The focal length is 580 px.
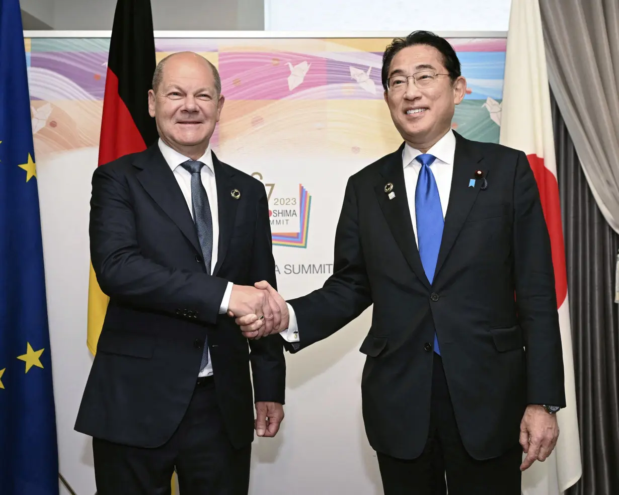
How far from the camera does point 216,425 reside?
5.94 feet

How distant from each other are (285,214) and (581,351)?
5.84ft

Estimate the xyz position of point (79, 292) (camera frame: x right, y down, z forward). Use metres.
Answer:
(-1.25, 0.24, 3.18)

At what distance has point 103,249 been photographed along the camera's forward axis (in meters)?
1.81

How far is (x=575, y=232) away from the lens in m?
3.23

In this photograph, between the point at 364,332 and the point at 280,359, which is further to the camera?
the point at 364,332

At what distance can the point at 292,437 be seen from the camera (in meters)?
3.19

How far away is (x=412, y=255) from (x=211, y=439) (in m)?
0.83

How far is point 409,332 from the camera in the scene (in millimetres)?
1742

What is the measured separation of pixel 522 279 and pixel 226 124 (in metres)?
1.99

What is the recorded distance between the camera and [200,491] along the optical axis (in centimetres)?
181

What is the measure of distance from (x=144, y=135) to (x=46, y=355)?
3.73 feet

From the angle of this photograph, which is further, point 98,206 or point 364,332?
point 364,332

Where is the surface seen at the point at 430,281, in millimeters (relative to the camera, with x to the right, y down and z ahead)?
(365, 103, 1768)

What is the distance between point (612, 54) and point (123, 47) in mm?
2534

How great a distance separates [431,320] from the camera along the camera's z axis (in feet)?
5.70

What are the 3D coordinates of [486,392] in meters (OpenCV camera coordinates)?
(0.52, 0.42, 1.70)

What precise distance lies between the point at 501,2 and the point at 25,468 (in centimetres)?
386

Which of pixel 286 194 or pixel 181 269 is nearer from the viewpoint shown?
pixel 181 269

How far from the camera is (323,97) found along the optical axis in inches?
126

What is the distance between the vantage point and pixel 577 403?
3207mm
